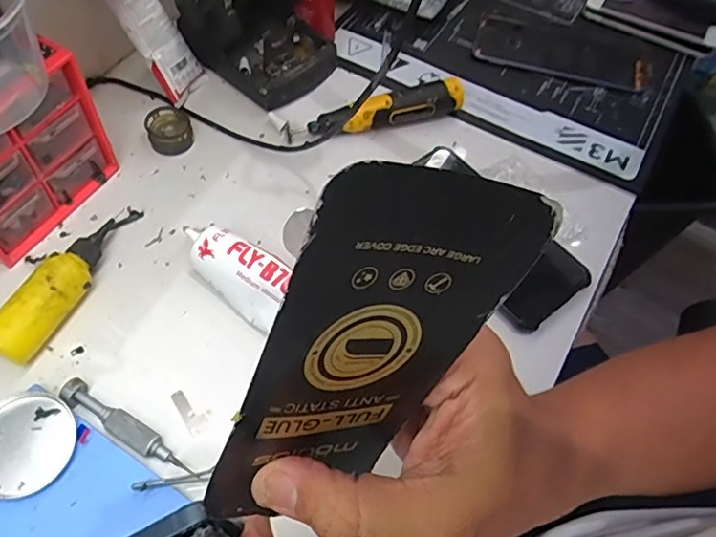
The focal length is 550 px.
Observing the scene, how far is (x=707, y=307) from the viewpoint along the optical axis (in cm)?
55.9

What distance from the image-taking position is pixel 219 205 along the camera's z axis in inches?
17.77

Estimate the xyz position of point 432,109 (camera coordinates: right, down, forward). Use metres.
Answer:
(0.067, -0.145, 0.509)

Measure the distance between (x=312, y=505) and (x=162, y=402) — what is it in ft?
0.720

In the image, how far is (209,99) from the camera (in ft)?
1.713

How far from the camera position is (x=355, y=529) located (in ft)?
0.579

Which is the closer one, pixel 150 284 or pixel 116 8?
pixel 150 284

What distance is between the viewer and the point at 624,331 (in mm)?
1354

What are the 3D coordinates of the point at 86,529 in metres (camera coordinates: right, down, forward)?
(-0.161, 0.155, 0.314)

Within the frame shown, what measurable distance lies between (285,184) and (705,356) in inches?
12.70

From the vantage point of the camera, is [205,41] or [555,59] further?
[555,59]

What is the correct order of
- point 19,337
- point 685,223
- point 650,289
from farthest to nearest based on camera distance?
point 650,289 > point 685,223 > point 19,337

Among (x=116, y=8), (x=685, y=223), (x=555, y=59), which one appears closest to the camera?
(x=116, y=8)

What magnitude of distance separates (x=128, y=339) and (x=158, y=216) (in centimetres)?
11.0

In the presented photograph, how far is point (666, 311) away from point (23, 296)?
1.456 m

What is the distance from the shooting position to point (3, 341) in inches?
13.56

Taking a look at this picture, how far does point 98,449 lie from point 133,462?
0.95 inches

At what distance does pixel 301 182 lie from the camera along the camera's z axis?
47.8cm

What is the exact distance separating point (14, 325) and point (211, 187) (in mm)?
187

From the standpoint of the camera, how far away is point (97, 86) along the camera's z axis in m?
0.515

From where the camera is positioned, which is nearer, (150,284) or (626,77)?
(150,284)

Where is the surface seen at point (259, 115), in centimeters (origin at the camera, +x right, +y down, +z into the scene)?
(-9.3, -14.4, 50.8)

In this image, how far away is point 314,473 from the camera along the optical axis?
0.603 feet
